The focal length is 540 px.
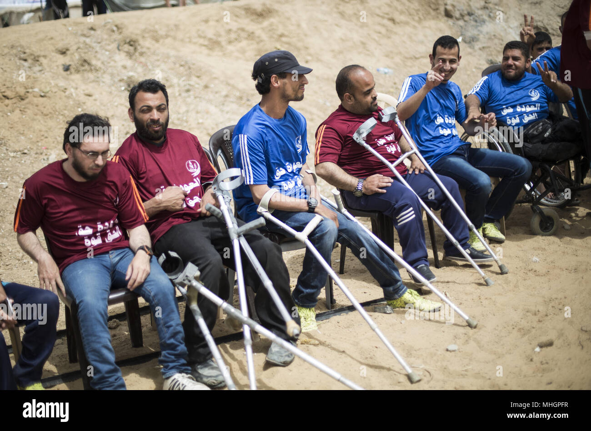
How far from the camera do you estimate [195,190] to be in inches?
152

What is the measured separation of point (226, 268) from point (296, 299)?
571 mm

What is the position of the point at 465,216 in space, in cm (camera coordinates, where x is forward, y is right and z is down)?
(466, 147, 1)

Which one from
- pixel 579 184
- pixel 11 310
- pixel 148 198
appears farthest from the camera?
pixel 579 184

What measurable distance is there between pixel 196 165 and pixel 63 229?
40.8 inches

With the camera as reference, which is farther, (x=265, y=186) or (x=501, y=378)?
(x=265, y=186)

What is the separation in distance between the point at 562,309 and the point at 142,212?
3.03m

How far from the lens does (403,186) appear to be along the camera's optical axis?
14.8 feet

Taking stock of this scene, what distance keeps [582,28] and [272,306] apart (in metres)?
3.92

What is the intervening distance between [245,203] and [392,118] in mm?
1481

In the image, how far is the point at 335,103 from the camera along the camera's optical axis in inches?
373

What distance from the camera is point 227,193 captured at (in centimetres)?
348

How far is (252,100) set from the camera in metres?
9.20

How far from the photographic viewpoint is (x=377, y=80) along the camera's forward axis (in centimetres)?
1015

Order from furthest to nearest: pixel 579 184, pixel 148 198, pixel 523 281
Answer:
pixel 579 184 > pixel 523 281 > pixel 148 198

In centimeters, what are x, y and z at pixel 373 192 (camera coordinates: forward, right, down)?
(446, 64, -19)

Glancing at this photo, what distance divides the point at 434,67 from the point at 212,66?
5353mm

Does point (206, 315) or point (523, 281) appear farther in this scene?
point (523, 281)

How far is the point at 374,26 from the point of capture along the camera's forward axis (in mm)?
11336

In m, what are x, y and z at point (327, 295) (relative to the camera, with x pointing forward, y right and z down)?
(4.30, 0.26, 0.64)

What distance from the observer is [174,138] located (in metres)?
3.97

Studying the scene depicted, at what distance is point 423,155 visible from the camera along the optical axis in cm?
527
